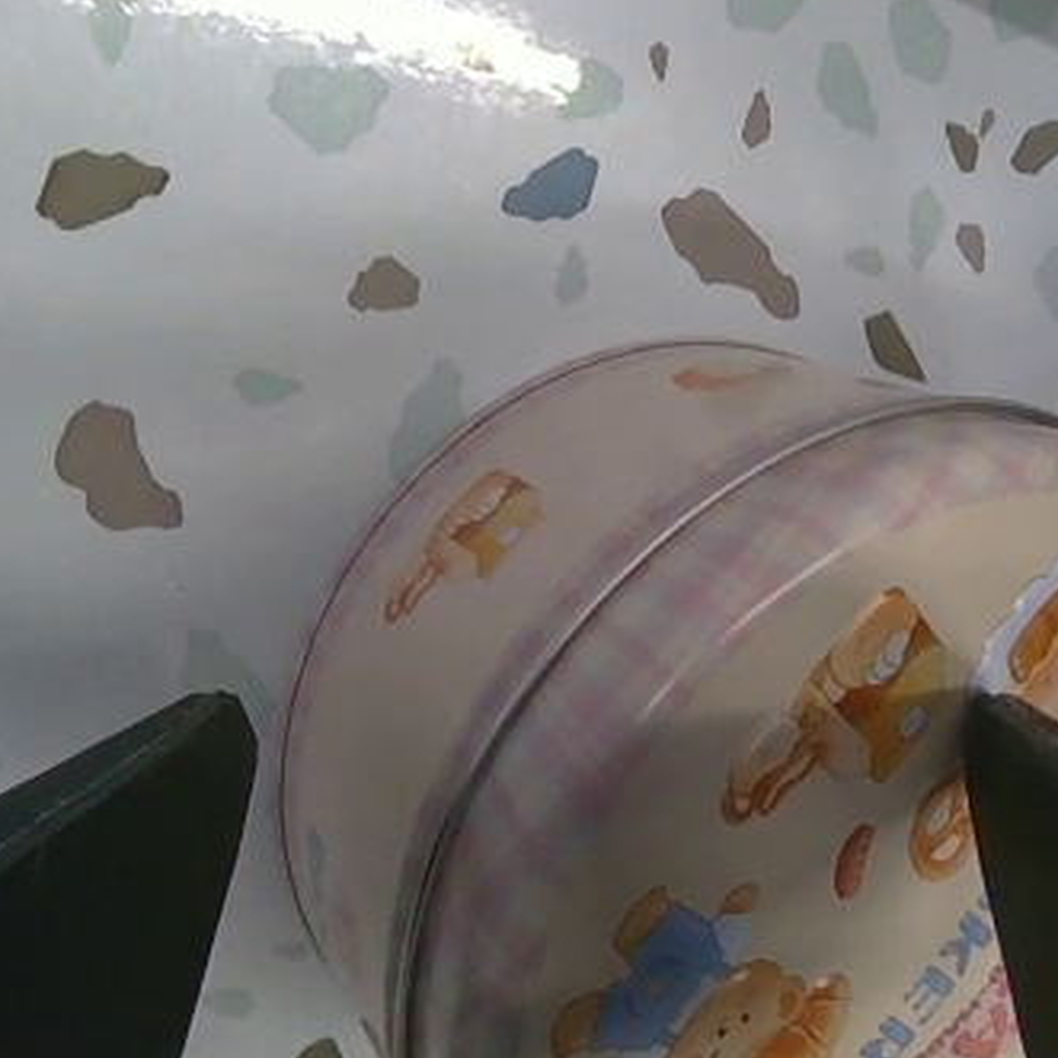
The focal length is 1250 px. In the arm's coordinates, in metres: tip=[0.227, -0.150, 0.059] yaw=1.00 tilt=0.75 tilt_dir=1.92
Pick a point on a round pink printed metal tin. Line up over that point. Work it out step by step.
Round pink printed metal tin: at (631, 855)
Spot straight below the gripper: (600, 717)
Offset right in the picture ~ -0.008 m, ignoring height (the point only appears right of the landing spot because of the viewpoint)
Offset up in the picture ~ -0.004 m
Picture right, in the arm's axes = (cos(yaw), sin(yaw)) = (cos(1.00), sin(1.00)) = (0.540, 0.841)
Picture up, in the arm's axes = (-sin(yaw), cos(yaw)) = (-0.841, 0.540)
Move = offset right * picture right + offset up * picture up = -0.008 * (0.540, 0.841) + (-0.004) * (-0.841, 0.540) = (-0.001, -0.009) m
Target = tip + move = (0.227, -0.150) + (-0.001, -0.009) = (0.226, -0.159) m
Length of the move = sqrt((-0.001)**2 + (-0.009)**2) = 0.009 m
Lined up before the move (within 0.02 m)? 0.009 < 0.02, so yes
